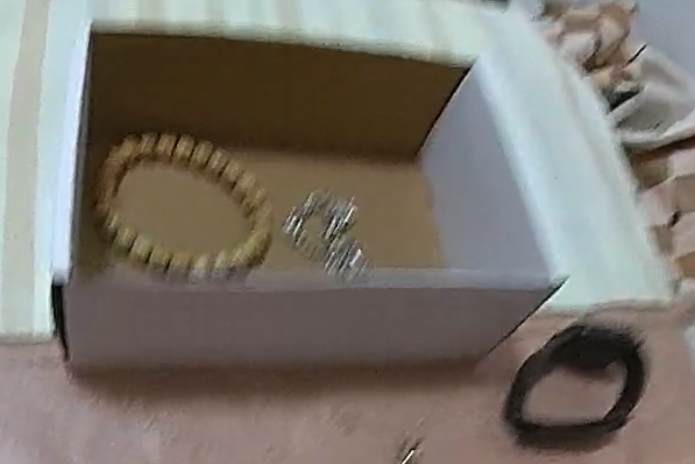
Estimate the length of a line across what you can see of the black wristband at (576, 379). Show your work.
Actual size ≈ 5.6 cm
Edges: (565, 448), (586, 323)
Size in the image = √((586 - 565)² + (448 - 323)²) = 127 px
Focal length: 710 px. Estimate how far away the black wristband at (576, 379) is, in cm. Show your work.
Distance = focal length × actual size / size in the image = 710 × 5.6 / 127 = 31.3 cm
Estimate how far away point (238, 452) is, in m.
0.262
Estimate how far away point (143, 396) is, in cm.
26.1
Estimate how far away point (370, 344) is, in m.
0.276
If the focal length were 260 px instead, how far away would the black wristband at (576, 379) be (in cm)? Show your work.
Distance = focal length × actual size / size in the image = 260 × 5.6 / 127 = 11.5 cm
